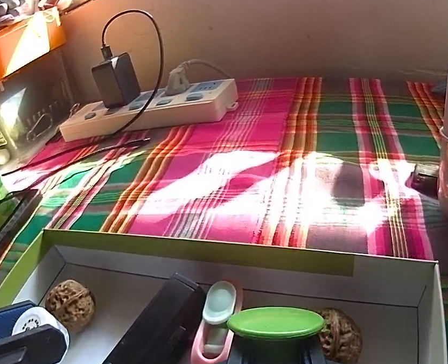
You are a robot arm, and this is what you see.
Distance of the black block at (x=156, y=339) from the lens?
13.1 cm
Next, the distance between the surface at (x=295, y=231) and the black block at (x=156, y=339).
10.9 cm
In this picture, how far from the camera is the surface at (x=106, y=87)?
41.0 cm
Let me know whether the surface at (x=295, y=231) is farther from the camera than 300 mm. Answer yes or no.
no
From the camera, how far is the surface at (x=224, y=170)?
27.1 cm
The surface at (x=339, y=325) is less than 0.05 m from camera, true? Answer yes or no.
no
